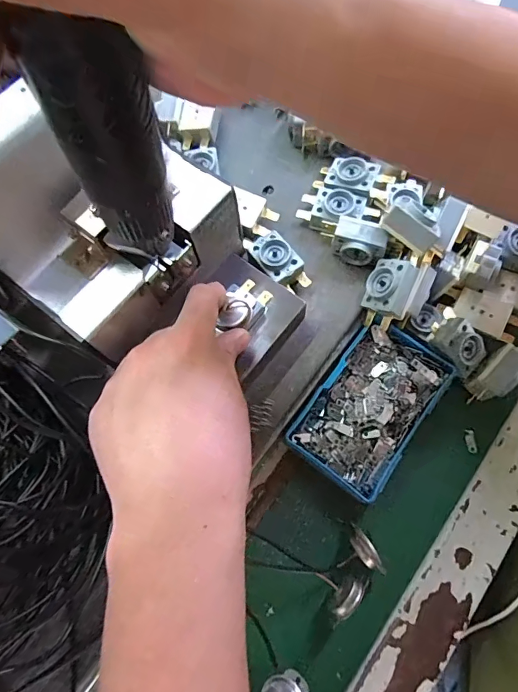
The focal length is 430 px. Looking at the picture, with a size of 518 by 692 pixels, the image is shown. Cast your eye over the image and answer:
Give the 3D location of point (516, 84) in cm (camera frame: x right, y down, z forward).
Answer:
(9.7, -9.8, 16.1)

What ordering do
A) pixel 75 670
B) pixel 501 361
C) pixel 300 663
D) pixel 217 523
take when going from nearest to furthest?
pixel 217 523, pixel 75 670, pixel 300 663, pixel 501 361

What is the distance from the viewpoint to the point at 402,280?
0.296 meters

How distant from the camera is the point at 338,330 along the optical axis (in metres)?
0.306

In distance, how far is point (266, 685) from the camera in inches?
9.68

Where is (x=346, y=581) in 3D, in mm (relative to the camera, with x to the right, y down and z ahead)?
(54, 147, 266)

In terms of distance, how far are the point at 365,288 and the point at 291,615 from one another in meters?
0.228

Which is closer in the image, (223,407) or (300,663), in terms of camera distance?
(223,407)

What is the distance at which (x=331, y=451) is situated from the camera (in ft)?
0.980

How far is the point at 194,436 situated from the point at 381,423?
0.167 metres

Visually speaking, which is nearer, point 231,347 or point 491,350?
point 231,347

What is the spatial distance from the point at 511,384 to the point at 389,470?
0.109 m

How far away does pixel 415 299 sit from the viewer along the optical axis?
30.3cm

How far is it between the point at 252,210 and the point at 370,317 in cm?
11.8

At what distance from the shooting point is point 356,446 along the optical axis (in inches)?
11.75

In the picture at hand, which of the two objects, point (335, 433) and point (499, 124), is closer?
point (499, 124)

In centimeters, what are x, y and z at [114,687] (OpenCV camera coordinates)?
(-4.8, 11.4, 14.2)

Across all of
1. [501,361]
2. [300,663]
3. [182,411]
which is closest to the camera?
[182,411]

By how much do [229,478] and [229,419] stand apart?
2.8 centimetres

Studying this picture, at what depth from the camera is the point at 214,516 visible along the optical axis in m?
0.167

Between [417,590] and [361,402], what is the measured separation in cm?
12.5

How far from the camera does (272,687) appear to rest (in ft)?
0.800

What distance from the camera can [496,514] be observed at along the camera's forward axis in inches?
11.46
